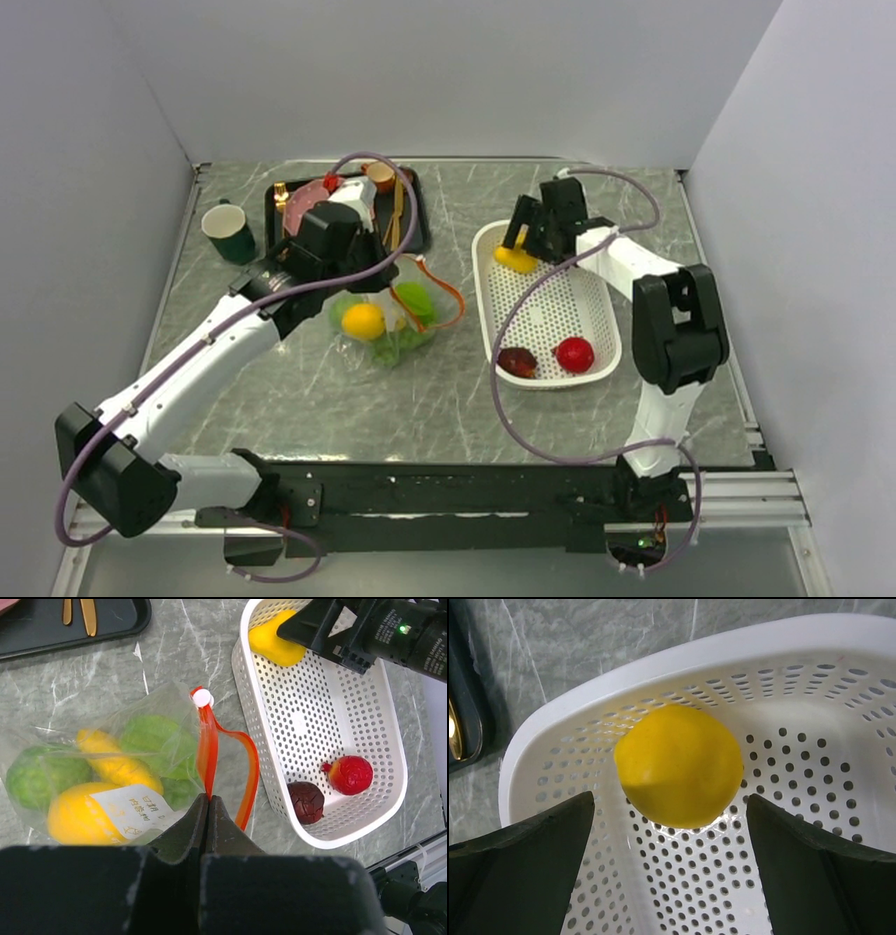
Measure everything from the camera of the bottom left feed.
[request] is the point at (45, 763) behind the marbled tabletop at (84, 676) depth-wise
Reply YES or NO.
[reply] NO
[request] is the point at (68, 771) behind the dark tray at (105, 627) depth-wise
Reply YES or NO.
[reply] NO
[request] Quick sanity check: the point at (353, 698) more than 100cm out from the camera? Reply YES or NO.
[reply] NO
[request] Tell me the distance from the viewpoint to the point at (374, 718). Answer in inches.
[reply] 17.7
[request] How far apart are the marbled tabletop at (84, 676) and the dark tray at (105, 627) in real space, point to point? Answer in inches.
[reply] 2.8
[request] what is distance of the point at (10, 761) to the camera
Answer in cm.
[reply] 30.4
